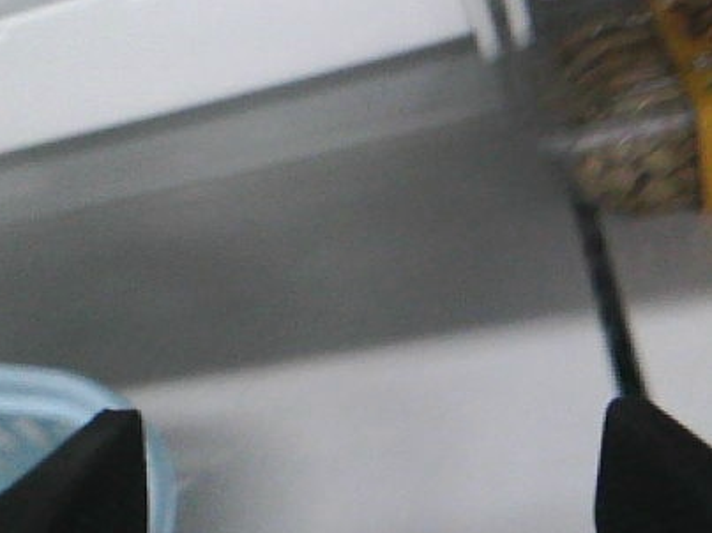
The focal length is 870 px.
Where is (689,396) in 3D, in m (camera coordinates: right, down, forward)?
(0.154, 0.060, 0.403)

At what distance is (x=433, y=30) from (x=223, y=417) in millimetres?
357

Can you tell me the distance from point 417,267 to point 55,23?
359 mm

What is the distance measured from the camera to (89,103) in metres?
0.196

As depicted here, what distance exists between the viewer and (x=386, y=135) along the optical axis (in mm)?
632

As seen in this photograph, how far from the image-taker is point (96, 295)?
618 mm

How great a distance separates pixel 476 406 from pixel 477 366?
0.026 m

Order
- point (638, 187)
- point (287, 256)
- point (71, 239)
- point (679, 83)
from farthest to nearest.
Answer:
1. point (71, 239)
2. point (287, 256)
3. point (638, 187)
4. point (679, 83)

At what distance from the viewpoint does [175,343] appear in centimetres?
55.3

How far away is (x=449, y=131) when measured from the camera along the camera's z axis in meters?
0.613

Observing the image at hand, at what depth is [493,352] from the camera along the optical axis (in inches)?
18.19

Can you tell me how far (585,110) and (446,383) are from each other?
158mm

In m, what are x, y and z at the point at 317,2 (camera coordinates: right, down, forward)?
(-0.008, -0.054, 0.177)

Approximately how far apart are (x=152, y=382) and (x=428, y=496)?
0.203 meters

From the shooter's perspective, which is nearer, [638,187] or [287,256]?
[638,187]

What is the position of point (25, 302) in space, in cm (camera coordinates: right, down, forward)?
(-24.0, 2.6, 64.3)

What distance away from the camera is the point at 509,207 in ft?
1.769

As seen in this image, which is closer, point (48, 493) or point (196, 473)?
point (48, 493)

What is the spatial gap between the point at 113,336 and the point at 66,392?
26.6 centimetres

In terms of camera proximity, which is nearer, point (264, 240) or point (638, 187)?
point (638, 187)

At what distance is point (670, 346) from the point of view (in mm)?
425

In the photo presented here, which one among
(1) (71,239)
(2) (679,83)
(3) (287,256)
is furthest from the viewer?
(1) (71,239)

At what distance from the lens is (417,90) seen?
0.606 m
